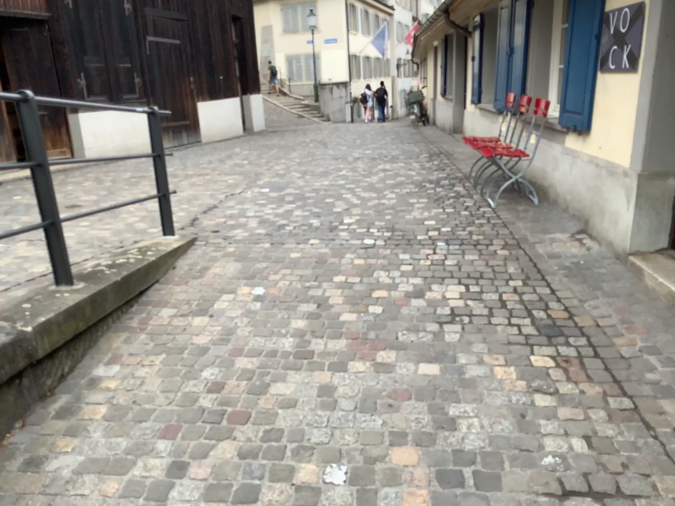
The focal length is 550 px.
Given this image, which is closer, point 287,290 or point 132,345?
point 132,345

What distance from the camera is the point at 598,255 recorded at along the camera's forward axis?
11.9 ft

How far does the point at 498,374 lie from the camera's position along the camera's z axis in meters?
2.46

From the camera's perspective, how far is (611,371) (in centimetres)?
243

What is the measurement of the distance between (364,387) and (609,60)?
2717mm

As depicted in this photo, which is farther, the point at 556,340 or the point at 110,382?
the point at 556,340

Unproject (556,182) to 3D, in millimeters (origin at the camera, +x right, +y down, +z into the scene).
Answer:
(1857, -591, 4559)

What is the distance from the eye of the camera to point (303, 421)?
2.22m

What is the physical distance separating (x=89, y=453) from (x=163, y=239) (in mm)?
2260

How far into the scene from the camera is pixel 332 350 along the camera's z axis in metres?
2.72

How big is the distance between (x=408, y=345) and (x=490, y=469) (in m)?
0.89

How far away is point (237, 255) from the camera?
4.05m

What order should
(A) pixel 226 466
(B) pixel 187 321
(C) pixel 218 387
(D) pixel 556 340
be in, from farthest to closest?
(B) pixel 187 321 → (D) pixel 556 340 → (C) pixel 218 387 → (A) pixel 226 466

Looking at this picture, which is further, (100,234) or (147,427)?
(100,234)

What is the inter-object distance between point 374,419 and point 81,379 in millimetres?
1389

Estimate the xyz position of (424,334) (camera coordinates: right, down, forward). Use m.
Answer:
(0.48, 0.42, 2.83)

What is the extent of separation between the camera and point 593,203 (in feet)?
12.5

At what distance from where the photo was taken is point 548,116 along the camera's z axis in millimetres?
4664

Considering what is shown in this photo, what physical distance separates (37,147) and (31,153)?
38 millimetres

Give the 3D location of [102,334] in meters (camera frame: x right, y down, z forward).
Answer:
(-1.24, 0.44, 2.98)

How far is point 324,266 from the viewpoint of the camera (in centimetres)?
379

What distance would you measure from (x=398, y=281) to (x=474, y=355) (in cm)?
95

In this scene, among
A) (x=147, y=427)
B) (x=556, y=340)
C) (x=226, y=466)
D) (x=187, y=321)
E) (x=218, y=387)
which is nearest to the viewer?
(x=226, y=466)
